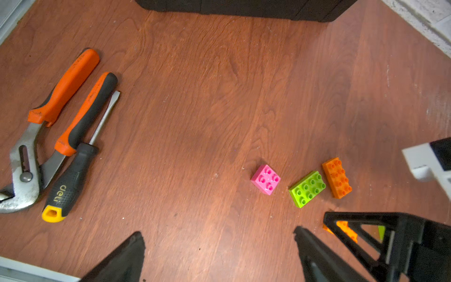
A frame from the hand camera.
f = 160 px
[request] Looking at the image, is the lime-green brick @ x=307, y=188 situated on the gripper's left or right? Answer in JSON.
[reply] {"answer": "right"}
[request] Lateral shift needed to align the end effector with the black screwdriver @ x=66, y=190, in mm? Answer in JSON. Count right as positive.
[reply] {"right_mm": -173}
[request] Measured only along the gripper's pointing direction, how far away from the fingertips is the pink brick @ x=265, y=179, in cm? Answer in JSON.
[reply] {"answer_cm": 13.4}
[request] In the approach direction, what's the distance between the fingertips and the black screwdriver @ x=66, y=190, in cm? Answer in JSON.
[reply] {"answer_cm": 7.4}
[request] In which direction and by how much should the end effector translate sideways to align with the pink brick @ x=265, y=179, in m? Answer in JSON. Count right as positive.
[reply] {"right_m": 0.067}
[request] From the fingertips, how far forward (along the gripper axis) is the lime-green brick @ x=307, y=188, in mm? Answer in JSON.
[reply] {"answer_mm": 153}
